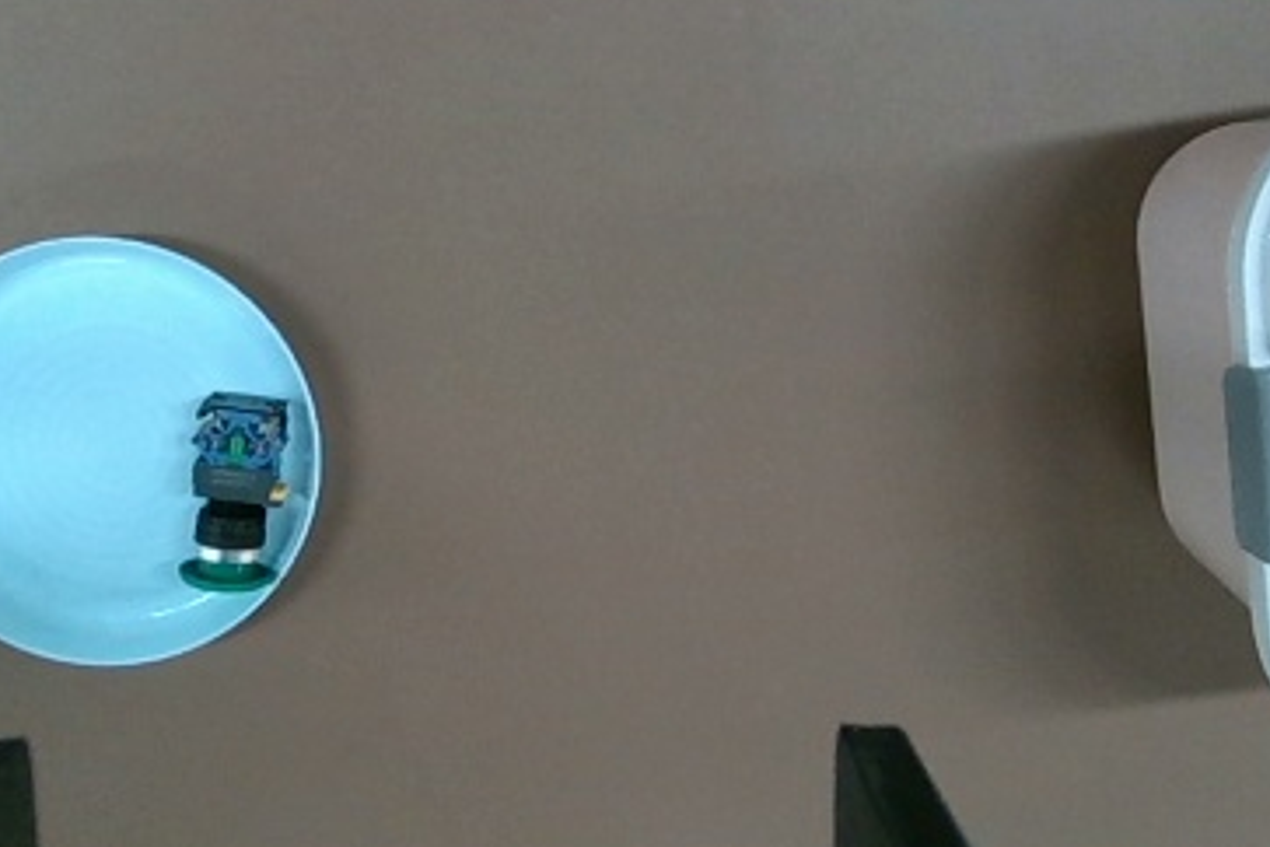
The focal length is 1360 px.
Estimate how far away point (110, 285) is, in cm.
57.1
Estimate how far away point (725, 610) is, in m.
0.591
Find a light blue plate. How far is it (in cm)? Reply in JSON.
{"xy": [47, 386], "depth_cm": 57.8}
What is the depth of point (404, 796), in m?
0.602
